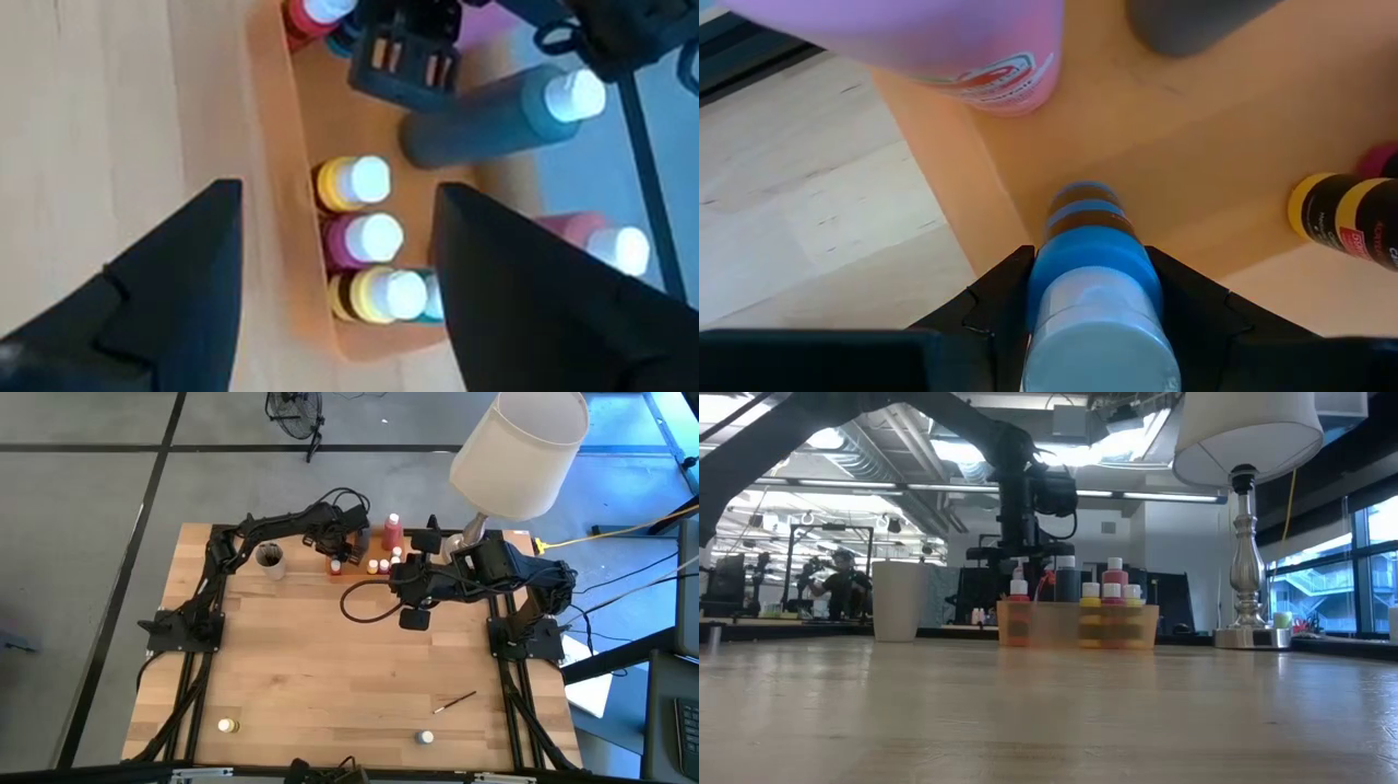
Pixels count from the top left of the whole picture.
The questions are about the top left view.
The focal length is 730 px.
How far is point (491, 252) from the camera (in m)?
0.083
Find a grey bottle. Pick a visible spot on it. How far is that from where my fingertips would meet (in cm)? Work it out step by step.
Where the fingertips would meet: pixel (349, 212), depth: about 10.9 cm
Grey bottle: pixel (518, 111), depth: about 44.5 cm
Forward = object depth - fingertip depth = 44.5 - 10.9 = 33.6 cm
Right of the fingertips: about 13.6 cm
Down from the fingertips: about -0.5 cm
Total distance = sqrt(forward^2 + right^2 + down^2) = sqrt(33.6^2 + 13.6^2 + (-0.5)^2) = 36.3 cm
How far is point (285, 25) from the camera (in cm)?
48.4
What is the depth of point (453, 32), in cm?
39.7
